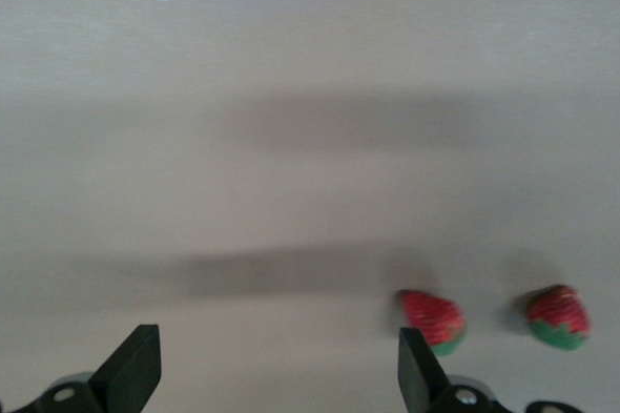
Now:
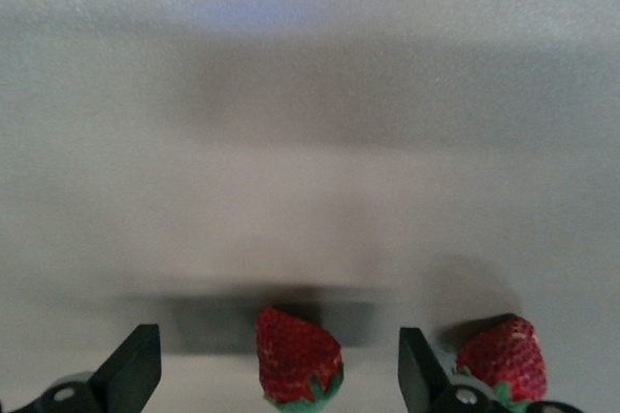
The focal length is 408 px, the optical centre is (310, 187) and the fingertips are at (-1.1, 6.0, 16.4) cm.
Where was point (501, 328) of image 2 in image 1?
[554, 292]
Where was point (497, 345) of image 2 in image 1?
[555, 301]
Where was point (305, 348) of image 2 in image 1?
[442, 310]
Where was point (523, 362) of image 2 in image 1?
[574, 309]
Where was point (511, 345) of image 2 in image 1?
[562, 301]
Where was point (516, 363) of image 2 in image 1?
[569, 310]
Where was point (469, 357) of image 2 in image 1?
[537, 312]
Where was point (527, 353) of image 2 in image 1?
[575, 305]
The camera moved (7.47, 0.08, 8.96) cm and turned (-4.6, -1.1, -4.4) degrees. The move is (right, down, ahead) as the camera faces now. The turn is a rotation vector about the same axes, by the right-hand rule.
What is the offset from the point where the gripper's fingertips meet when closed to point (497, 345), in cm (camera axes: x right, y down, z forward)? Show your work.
In image 1: (555, 301)
Lens distortion: small
With the camera's turn undone = (555, 301) rotated by (4.6, 1.1, 4.4) degrees = (552, 286)
Disparity in y = 286 - 345 = -59 px
Pixels from centre = 286 - 187 = 99 px
Depth = (focal length · move down - pixels from centre · move ahead) / disparity = (408 · 0.08 - 99 · 8.96) / (-59) = (32.64 - 887.04) / (-59) = -854.4 / (-59) = 14.5 cm
Right of the camera = (x - centre x) · depth / focal length = (497 - 310) · 14.5 / 408 = 6.6 cm
Down from the camera = (y - centre y) · depth / focal length = (345 - 187) · 14.5 / 408 = 5.6 cm
From the fingertips = (right, down, depth) - fingertips = (6.6, 5.6, 14.5) - (-1.1, 6.0, 16.4) = (7.7, -0.4, -1.9) cm
Between the fingers? no
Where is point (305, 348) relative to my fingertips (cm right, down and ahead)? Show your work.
In image 1: (442, 310)
Lens distortion: small
With the camera's turn undone = (442, 310) rotated by (4.6, 1.1, 4.4) degrees = (439, 286)
Disparity in x = 439 - 305 = 134 px
Pixels from centre = 439 - 310 = 129 px
Depth = (focal length · move right - pixels from centre · move ahead) / disparity = (408 · 7.47 - 129 · 8.96) / 134 = (3047.76 - 1155.84) / 134 = 1891.92 / 134 = 14.1 cm
Right of the camera = (x - centre x) · depth / focal length = (305 - 310) · 14.1 / 408 = -0.2 cm
Down from the camera = (y - centre y) · depth / focal length = (348 - 187) · 14.1 / 408 = 5.6 cm
From the fingertips = (right, down, depth) - fingertips = (-0.2, 5.6, 14.1) - (-1.1, 6.0, 16.4) = (0.9, -0.4, -2.3) cm
Between the fingers? yes
